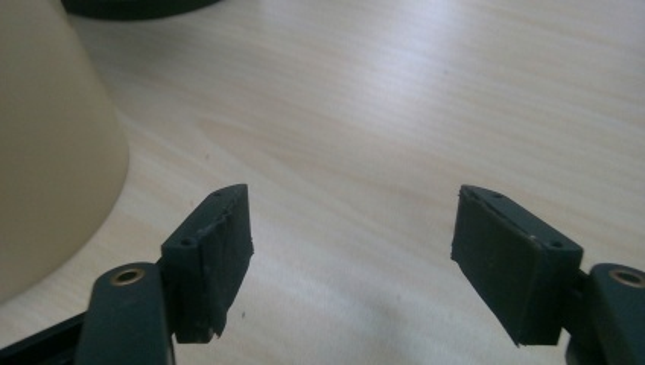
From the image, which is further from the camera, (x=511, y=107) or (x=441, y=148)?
(x=511, y=107)

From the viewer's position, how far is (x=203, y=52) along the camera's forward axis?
0.225 meters

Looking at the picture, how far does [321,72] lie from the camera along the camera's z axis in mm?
220

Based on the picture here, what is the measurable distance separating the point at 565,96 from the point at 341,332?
0.214 meters

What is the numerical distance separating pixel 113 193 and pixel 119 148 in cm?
2.4

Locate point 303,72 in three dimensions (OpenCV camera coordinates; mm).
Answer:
(-12, -73, 219)

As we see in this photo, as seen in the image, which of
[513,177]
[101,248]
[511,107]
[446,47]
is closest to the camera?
[101,248]

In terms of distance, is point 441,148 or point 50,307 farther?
point 441,148

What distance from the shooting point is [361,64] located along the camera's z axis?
0.743 ft

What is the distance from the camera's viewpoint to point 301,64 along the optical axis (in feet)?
0.732

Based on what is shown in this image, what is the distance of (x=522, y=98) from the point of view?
0.218 meters

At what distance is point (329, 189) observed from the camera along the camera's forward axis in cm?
17.1

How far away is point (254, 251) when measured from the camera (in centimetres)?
15.0

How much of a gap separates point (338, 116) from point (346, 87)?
2.6 cm

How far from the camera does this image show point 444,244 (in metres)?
0.158

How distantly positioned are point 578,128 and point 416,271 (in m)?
0.150

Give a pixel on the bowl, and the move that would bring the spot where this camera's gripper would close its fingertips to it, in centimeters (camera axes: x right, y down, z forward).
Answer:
[52, 152], offset (-10.9, -1.7, 0.9)

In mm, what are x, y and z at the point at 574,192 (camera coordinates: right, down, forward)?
(137, 5, 179)
